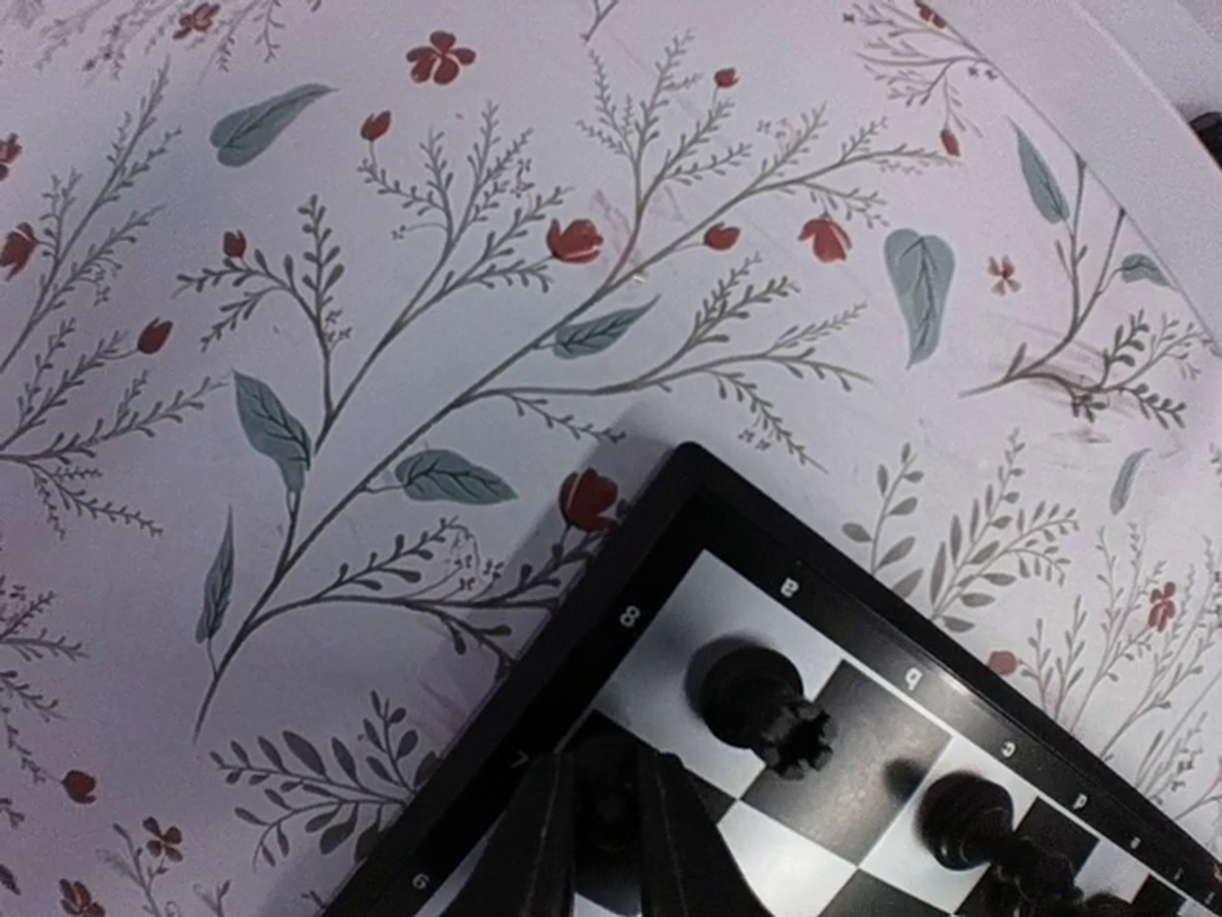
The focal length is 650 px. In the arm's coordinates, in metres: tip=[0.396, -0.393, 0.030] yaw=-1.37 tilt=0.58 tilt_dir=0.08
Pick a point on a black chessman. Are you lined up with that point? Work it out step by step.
Black chessman: at (753, 705)
Spot straight below the gripper: (598, 733)
Error right in the picture ≈ 0.021 m
Error up in the picture ≈ 0.013 m
Picture right, in the arm's axes = (cos(yaw), sin(yaw)) = (cos(-1.37), sin(-1.37)) = (0.199, -0.980)
Picture up, in the arm's axes = (-sin(yaw), cos(yaw)) = (0.980, 0.199)
Move = error right · picture right + error up · picture up = 0.021 · (0.199, -0.980) + 0.013 · (0.980, 0.199) = (0.017, -0.018) m
Goal = tip + move = (0.396, -0.393) + (0.017, -0.018) = (0.413, -0.411) m
Distance to move = √(0.017² + (-0.018)²) = 0.025 m
Lined up (within 0.02 m)? 0.025 ≥ 0.02, so no
